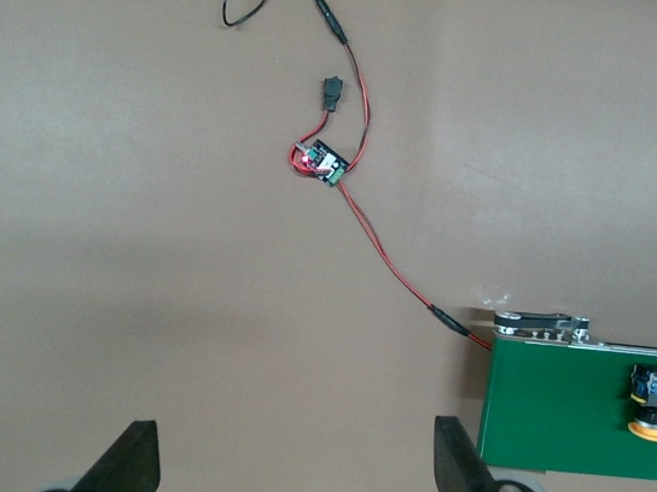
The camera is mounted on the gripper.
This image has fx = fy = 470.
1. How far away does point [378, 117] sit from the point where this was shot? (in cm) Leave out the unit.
55.7
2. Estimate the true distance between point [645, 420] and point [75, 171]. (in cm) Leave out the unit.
71.5
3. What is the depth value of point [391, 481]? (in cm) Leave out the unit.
60.3
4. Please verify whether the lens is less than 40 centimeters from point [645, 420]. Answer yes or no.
no
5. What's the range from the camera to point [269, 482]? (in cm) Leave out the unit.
60.1
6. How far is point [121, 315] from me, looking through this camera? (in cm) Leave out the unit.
57.6
